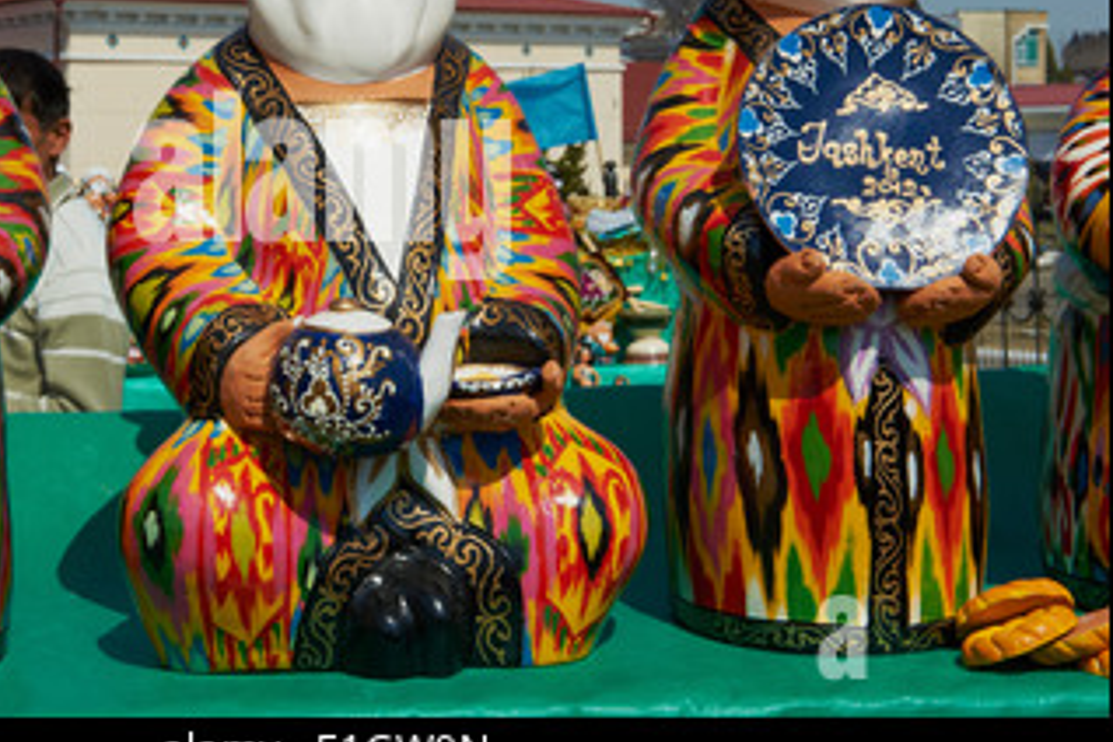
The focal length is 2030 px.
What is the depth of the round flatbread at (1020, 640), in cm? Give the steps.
Edge pixels: (961, 658), (1078, 616)
Actual size ≈ 21.2 cm
Size in the image = √((1078 − 961)² + (658 − 616)²) = 124 px
Depth = focal length × actual size / size in the image = 2030 × 21.2 / 124 = 347.1 cm
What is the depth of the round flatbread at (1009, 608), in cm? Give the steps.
Edge pixels: (958, 625), (1071, 594)
Actual size ≈ 20.3 cm
Size in the image = √((1071 − 958)² + (625 − 594)²) = 117 px
Depth = focal length × actual size / size in the image = 2030 × 20.3 / 117 = 352.2 cm
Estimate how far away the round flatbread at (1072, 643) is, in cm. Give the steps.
Edge pixels: (1033, 654), (1107, 654)
Actual size ≈ 12.8 cm
Size in the image = 1107 − 1033 = 74 px
Depth = focal length × actual size / size in the image = 2030 × 12.8 / 74 = 351.1 cm
